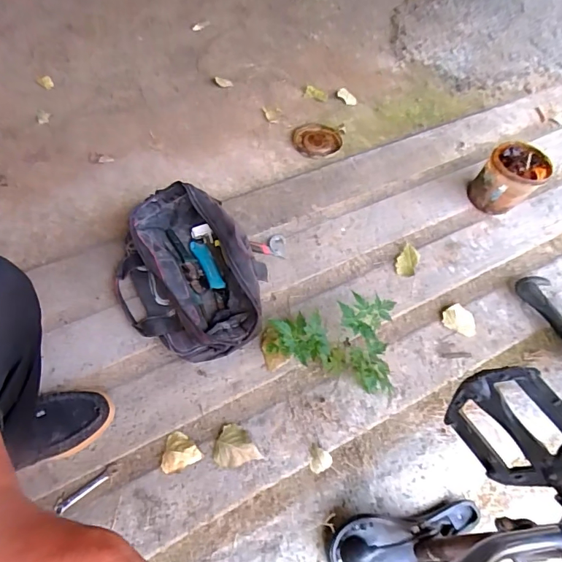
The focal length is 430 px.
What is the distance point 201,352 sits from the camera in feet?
2.52

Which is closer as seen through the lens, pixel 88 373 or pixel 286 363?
pixel 88 373

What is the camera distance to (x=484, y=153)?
1.23 m

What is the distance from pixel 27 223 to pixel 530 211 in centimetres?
118.2

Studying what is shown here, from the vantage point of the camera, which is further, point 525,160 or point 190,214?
point 525,160

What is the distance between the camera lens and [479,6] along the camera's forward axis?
1483mm

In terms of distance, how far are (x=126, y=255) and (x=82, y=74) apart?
73.6 cm

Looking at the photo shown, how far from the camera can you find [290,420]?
791 mm

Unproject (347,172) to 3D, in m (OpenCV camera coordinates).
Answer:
(0.157, -0.272, 1.110)

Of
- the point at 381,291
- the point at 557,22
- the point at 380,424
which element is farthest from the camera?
the point at 557,22

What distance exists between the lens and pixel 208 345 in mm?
758

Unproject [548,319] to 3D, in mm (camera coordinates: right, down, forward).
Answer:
(524, 74, 979)

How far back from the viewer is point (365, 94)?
1283 millimetres

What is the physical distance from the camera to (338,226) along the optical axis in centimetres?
102.4

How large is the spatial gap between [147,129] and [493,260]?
0.90 metres

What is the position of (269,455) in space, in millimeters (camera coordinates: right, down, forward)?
(-25, 296, 753)

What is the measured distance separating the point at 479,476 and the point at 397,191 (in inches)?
24.79

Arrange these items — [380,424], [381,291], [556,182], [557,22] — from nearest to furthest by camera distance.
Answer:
1. [380,424]
2. [381,291]
3. [556,182]
4. [557,22]

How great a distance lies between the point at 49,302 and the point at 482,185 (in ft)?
3.24

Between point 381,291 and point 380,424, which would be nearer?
point 380,424

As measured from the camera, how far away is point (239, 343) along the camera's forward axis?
78.1 centimetres

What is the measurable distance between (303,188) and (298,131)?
0.21 meters

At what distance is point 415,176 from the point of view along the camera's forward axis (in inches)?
45.24
